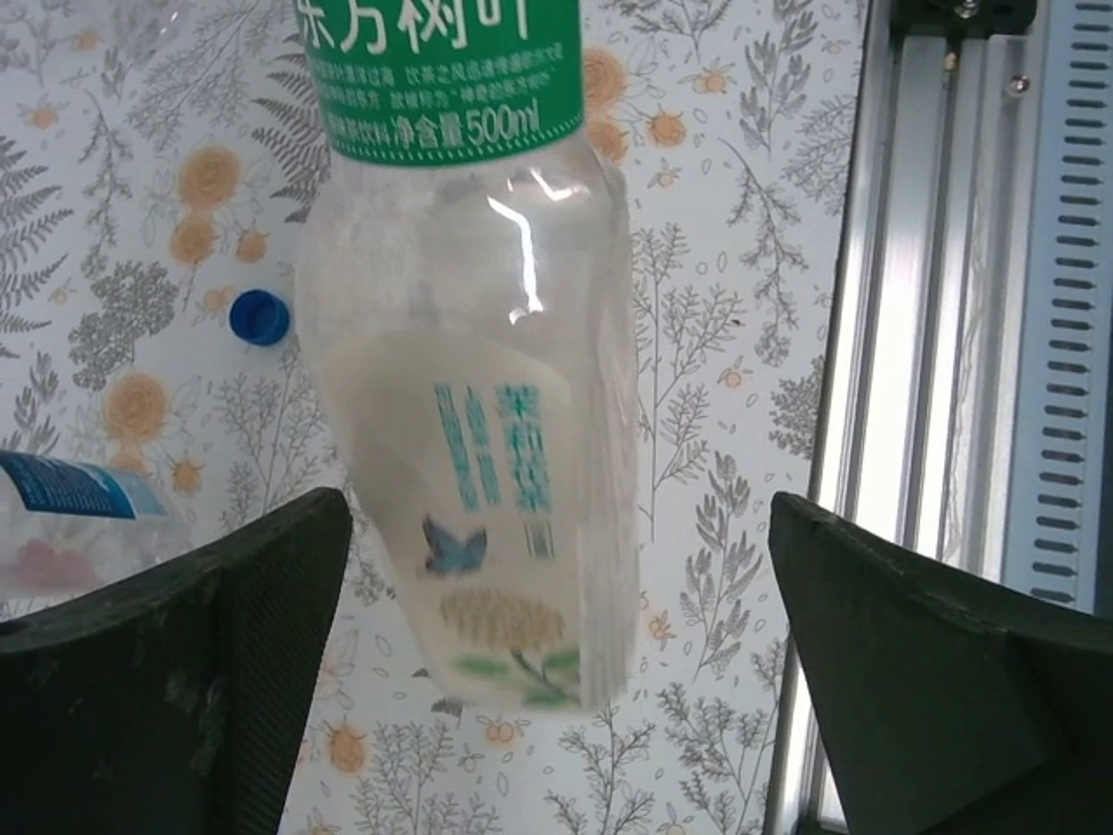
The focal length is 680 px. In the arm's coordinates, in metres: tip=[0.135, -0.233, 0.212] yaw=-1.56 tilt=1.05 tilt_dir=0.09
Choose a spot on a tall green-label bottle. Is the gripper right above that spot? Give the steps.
Tall green-label bottle: at (465, 287)
Where the gripper would land: (555, 504)
Error right in the picture ≈ -0.006 m
Error up in the picture ≈ 0.029 m
Picture right, in the arm's axes = (cos(yaw), sin(yaw)) = (cos(-1.56), sin(-1.56)) = (0.011, -1.000)
Picture up, in the arm's axes = (-sin(yaw), cos(yaw)) = (1.000, 0.011)
Move = error right × picture right + error up × picture up = -0.006 × (0.011, -1.000) + 0.029 × (1.000, 0.011) = (0.029, 0.006) m
Target = tip + move = (0.135, -0.233) + (0.029, 0.006) = (0.164, -0.227) m
Distance to move = √(0.029² + 0.006²) = 0.030 m
Lined up (within 0.02 m)? 0.030 ≥ 0.02, so no
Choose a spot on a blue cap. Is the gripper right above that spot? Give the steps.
Blue cap: at (261, 313)
Where the gripper would land: (555, 504)
Error right in the picture ≈ -0.199 m
Error up in the picture ≈ 0.118 m
Picture right, in the arm's axes = (cos(yaw), sin(yaw)) = (cos(-1.56), sin(-1.56)) = (0.011, -1.000)
Picture up, in the arm's axes = (-sin(yaw), cos(yaw)) = (1.000, 0.011)
Move = error right × picture right + error up × picture up = -0.199 × (0.011, -1.000) + 0.118 × (1.000, 0.011) = (0.116, 0.200) m
Target = tip + move = (0.135, -0.233) + (0.116, 0.200) = (0.251, -0.033) m
Distance to move = √(0.116² + 0.200²) = 0.231 m
Lined up (within 0.02 m)? 0.231 ≥ 0.02, so no
